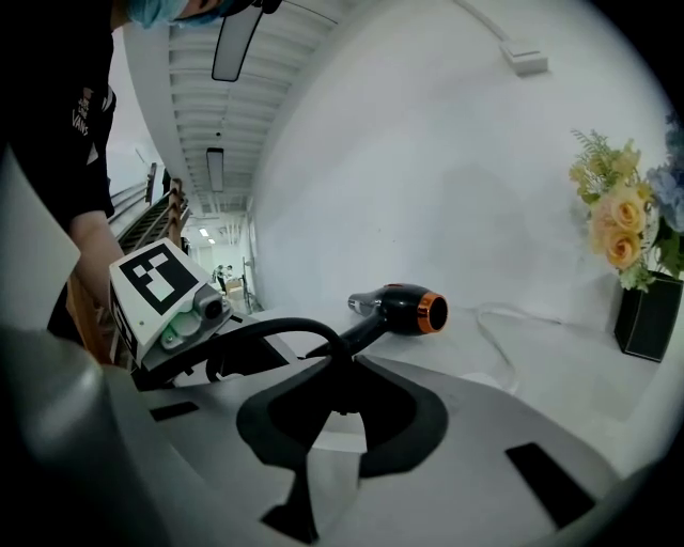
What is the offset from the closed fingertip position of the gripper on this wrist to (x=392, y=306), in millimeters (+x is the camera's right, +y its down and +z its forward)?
(83, -3, 138)

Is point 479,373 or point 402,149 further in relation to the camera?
point 402,149

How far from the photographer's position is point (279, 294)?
1.711 m

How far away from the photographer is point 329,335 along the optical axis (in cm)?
10.6

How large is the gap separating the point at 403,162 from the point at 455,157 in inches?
6.17

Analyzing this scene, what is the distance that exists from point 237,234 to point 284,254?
13.824 feet

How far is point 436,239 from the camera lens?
37.9 cm

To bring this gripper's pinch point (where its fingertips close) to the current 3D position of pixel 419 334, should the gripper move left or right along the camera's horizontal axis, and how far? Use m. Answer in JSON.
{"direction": "right", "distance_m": 0.120}

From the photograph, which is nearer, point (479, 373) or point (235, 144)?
point (479, 373)

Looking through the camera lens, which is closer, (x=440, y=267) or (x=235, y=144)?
(x=440, y=267)

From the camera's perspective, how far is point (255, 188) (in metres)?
2.468

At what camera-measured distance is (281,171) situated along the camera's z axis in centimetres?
127.8

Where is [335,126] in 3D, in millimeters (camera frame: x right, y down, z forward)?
(-46, -721, 623)

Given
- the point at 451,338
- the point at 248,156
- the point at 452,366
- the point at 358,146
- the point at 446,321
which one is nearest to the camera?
the point at 452,366

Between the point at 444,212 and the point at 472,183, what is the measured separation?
3.87 inches

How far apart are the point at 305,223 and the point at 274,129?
1.600 meters

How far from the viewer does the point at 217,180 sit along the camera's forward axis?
205.5 cm

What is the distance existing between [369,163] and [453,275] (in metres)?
0.465

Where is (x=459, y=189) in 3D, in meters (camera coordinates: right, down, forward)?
(0.273, -0.202, 0.310)

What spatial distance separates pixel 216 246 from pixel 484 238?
19.924 ft

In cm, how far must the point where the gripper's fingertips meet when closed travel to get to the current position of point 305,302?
107.6

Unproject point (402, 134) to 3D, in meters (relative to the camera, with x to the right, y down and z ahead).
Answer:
(0.178, -0.431, 0.386)

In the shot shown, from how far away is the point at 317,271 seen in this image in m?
0.915

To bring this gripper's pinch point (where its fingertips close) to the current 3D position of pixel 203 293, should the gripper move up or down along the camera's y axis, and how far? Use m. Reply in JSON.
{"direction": "up", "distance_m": 0.035}

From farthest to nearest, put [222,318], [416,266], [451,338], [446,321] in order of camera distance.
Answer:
[416,266]
[451,338]
[446,321]
[222,318]

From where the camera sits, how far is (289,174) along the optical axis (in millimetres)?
1135

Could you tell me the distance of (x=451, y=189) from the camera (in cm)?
32.4
